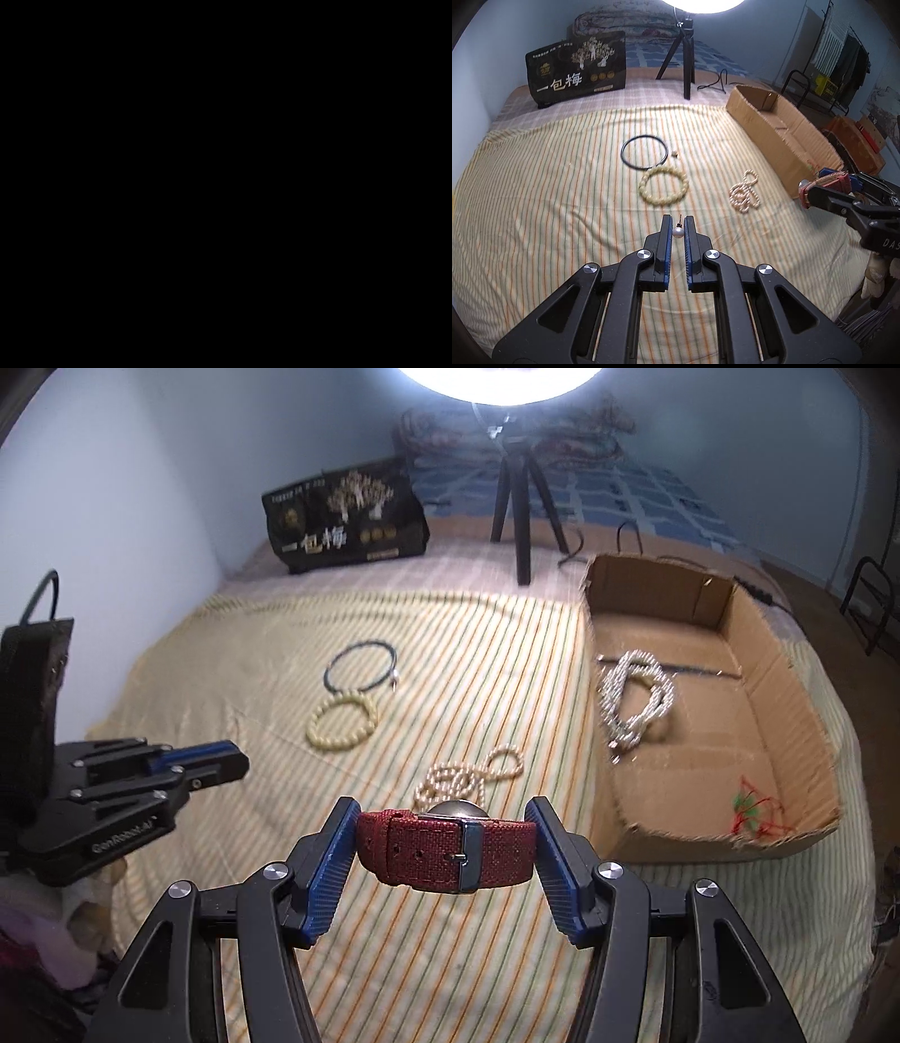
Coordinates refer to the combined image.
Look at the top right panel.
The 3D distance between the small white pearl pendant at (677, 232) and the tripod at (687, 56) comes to 0.378 m.
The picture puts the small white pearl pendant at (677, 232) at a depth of 0.118 m.
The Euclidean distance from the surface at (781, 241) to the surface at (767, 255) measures 0.033 m.
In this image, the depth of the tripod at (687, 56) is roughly 0.325 m.
